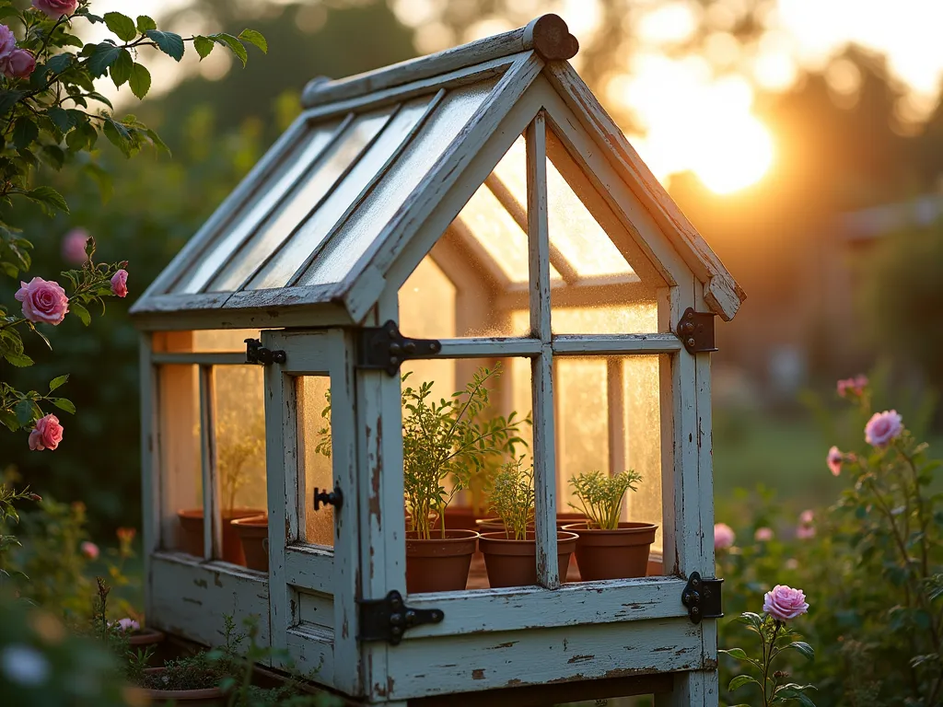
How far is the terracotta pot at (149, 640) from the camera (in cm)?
447.1
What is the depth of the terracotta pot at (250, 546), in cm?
408.2
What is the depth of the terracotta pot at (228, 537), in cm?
456.2
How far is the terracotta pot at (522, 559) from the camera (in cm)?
355.7
